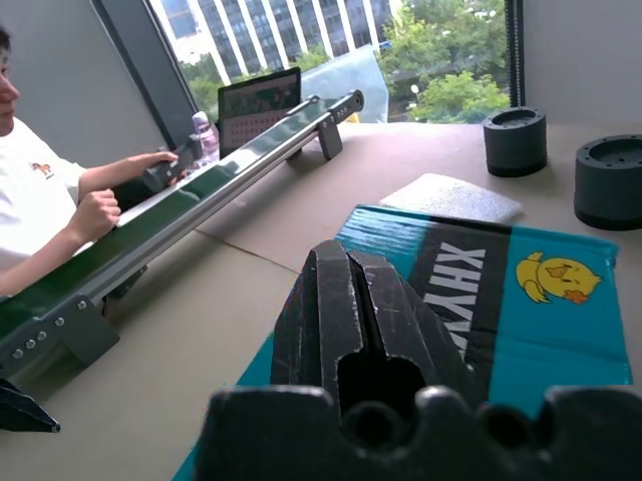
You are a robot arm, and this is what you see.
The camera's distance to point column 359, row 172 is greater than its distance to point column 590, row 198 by 257 mm.
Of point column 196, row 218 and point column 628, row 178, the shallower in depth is point column 628, row 178.
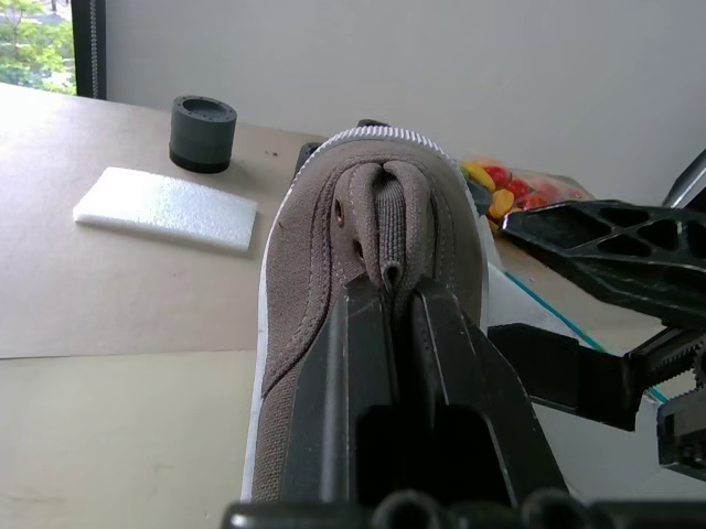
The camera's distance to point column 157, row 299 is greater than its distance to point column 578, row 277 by 177 mm.
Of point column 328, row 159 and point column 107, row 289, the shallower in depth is point column 328, row 159.
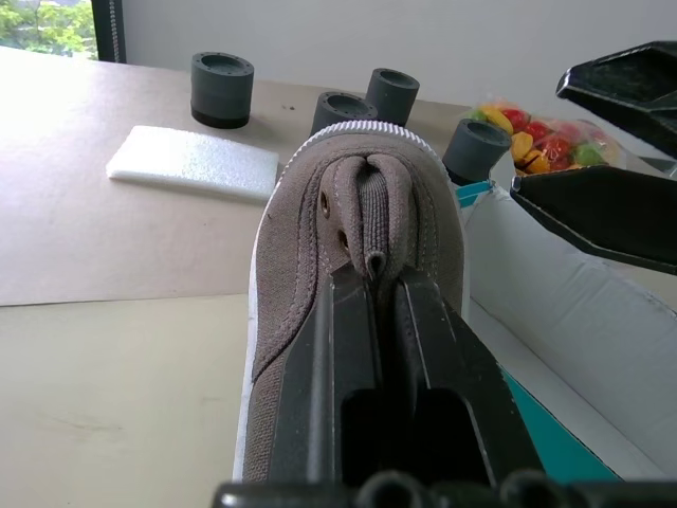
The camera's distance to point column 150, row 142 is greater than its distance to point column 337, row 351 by 314 mm.
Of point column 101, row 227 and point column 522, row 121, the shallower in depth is point column 101, row 227.
